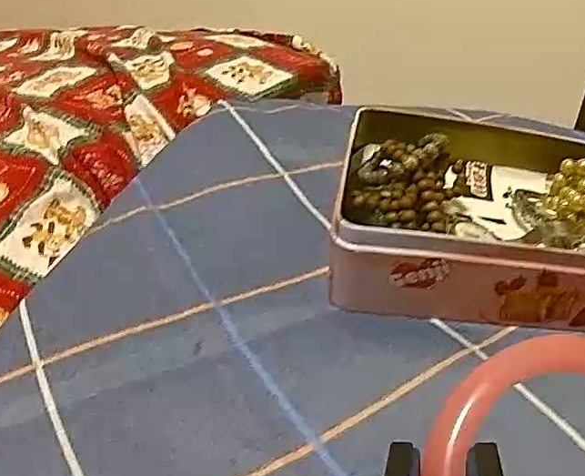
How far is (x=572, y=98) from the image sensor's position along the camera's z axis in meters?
1.350

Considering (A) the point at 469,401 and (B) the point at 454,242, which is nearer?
(A) the point at 469,401

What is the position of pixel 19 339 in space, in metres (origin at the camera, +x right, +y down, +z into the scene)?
(-0.131, 0.041, 0.238)

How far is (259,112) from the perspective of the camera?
435mm

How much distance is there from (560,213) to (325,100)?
403mm

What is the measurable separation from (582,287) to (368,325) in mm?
108

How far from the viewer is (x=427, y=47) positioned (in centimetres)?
142.2

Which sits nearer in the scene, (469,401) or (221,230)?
(469,401)

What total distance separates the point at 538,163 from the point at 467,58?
1148mm

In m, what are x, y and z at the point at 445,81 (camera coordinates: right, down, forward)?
(0.397, -0.436, 1.454)

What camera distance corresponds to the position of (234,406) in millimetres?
223

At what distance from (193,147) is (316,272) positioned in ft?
0.480

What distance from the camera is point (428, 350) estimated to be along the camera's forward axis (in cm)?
25.1

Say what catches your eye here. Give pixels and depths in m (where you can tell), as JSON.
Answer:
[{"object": "bangle", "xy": [569, 462]}, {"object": "open pink tin", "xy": [505, 298], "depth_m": 0.258}, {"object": "blue plaid counter", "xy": [177, 362], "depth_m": 0.239}]

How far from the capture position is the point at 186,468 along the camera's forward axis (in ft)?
0.646

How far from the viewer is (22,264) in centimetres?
31.4

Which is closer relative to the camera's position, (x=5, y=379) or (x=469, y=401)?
(x=469, y=401)

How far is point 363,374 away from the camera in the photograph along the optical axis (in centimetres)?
24.0
